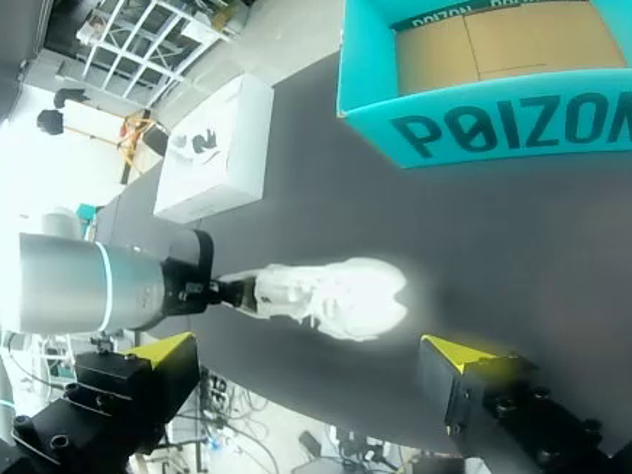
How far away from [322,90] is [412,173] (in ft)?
0.94

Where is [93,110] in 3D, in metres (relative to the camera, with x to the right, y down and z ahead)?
(-3.456, -1.932, 3.529)

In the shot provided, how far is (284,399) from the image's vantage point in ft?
1.63

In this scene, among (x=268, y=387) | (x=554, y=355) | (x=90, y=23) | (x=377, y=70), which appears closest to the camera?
(x=554, y=355)

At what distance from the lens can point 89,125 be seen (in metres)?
3.50

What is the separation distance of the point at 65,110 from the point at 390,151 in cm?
506.5

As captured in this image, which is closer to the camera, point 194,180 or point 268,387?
point 268,387

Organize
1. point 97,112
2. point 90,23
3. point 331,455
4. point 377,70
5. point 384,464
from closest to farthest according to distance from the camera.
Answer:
point 377,70 < point 384,464 < point 331,455 < point 90,23 < point 97,112

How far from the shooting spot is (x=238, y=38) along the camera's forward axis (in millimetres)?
2801

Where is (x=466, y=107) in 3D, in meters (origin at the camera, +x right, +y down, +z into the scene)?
(0.148, -0.125, 0.255)

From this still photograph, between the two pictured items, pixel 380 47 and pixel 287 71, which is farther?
pixel 287 71

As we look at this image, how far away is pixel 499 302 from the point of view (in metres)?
0.31

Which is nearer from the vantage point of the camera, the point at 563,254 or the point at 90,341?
the point at 563,254

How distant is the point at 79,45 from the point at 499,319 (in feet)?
18.36

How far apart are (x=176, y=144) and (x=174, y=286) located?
0.61 meters

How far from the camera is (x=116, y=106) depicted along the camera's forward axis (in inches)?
151.02

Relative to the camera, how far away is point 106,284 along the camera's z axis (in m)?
0.25

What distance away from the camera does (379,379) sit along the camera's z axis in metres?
0.39

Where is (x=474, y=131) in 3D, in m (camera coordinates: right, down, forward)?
(0.175, -0.115, 0.290)

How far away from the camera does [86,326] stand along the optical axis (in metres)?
0.24

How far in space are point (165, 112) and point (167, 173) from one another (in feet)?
12.74

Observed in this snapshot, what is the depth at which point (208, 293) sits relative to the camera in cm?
39.2

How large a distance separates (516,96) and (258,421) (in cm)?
188.3
